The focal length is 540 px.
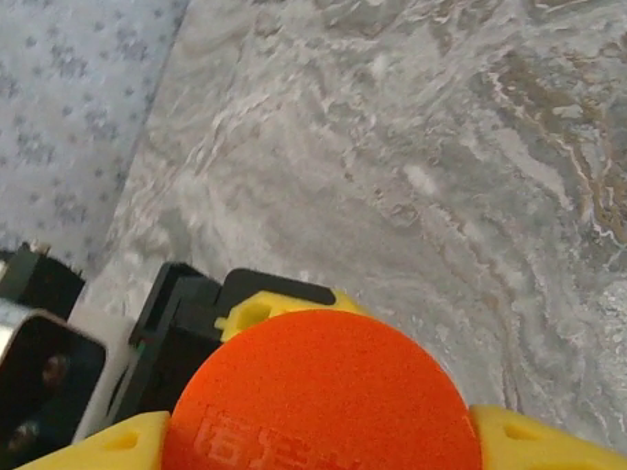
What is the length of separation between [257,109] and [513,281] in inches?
12.14

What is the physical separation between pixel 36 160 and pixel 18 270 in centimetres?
58.5

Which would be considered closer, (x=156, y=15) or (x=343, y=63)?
(x=343, y=63)

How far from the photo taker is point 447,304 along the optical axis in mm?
317

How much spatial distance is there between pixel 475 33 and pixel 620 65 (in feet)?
0.336

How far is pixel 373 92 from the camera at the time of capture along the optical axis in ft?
1.350

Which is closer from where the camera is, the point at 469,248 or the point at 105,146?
the point at 469,248

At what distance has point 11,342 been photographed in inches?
4.93

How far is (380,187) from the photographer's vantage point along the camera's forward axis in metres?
0.379

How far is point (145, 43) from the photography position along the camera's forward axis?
0.723 meters

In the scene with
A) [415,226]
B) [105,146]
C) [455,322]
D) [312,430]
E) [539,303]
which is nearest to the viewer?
[312,430]

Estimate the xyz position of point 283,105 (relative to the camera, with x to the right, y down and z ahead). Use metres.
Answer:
(-0.027, -0.117, 0.486)

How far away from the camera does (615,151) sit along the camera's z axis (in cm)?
27.6

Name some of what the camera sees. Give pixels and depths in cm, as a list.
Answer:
- cap [322, 439]: 7.9 cm

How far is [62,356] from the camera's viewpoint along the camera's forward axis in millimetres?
142

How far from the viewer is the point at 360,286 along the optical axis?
1.202 feet

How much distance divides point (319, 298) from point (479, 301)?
0.165m

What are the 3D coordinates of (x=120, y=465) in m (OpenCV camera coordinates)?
(-0.026, 0.031, 0.071)
